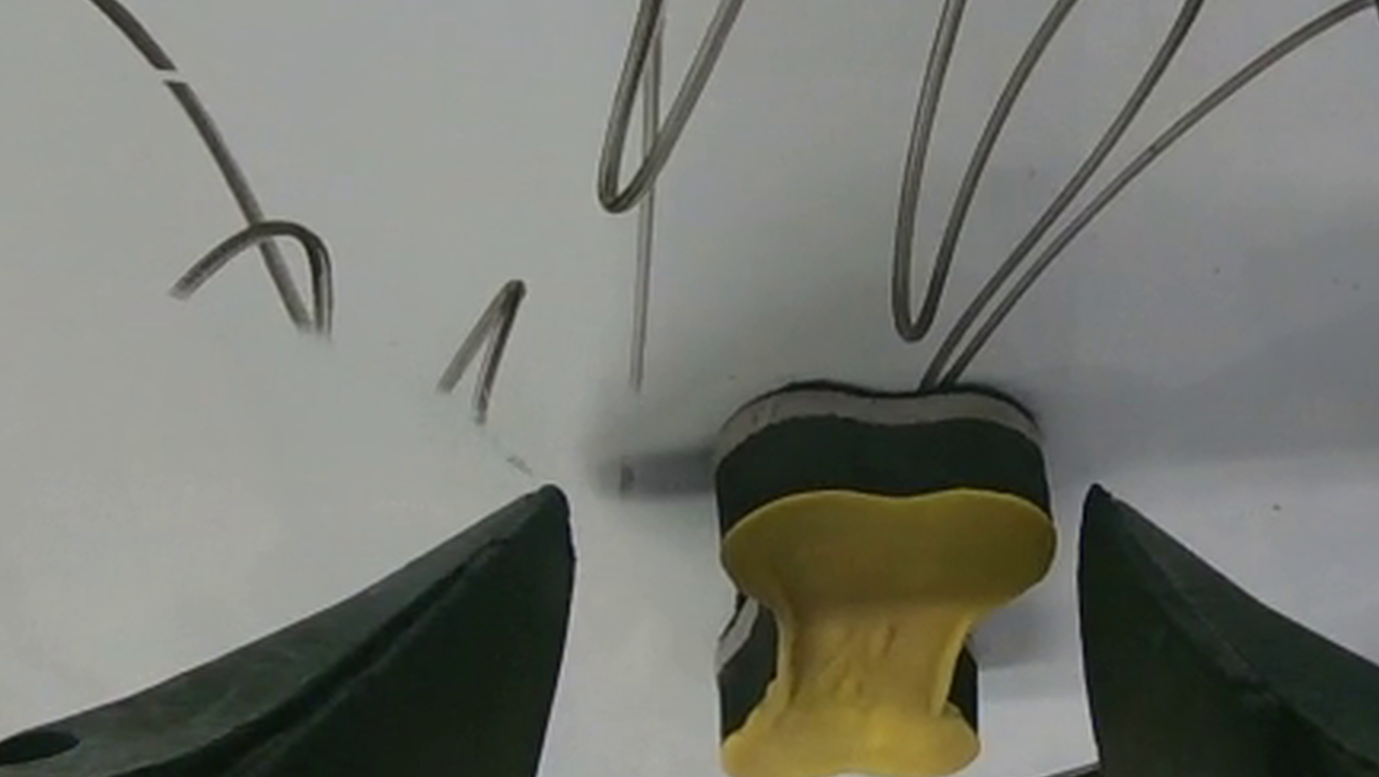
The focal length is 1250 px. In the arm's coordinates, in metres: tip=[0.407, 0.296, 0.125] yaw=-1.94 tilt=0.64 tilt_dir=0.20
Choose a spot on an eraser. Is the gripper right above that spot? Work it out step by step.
Eraser: pixel (871, 603)
Going straight down, the gripper lands at: (819, 528)
Error right in the picture ≈ 0.005 m
Error up in the picture ≈ -0.011 m
Picture right, in the arm's axes = (cos(yaw), sin(yaw)) = (cos(-1.94), sin(-1.94)) = (-0.361, -0.933)
Picture up, in the arm's axes = (-sin(yaw), cos(yaw)) = (0.933, -0.361)
Move = error right · picture right + error up · picture up = 0.005 · (-0.361, -0.933) + (-0.011) · (0.933, -0.361) = (-0.012, -0.001) m
New position = tip + move = (0.407, 0.296) + (-0.012, -0.001) = (0.395, 0.295) m
Length of the move = √((-0.012)² + (-0.001)²) = 0.012 m
Lined up (within 0.02 m)? 0.012 < 0.02, so yes
